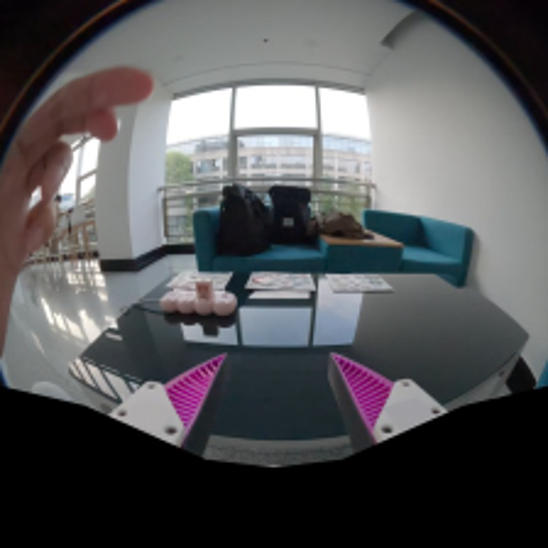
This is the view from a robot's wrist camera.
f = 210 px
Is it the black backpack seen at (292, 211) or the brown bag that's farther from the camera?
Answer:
The black backpack
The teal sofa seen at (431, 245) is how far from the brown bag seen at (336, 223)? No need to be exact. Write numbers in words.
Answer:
One thousand five millimetres
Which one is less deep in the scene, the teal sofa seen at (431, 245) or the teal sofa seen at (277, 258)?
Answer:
The teal sofa seen at (277, 258)
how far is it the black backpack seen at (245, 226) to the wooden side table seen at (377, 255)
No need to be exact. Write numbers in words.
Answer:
Seven hundred twenty-three millimetres
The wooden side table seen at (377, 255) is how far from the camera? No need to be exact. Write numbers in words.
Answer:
One thousand sixty-one millimetres
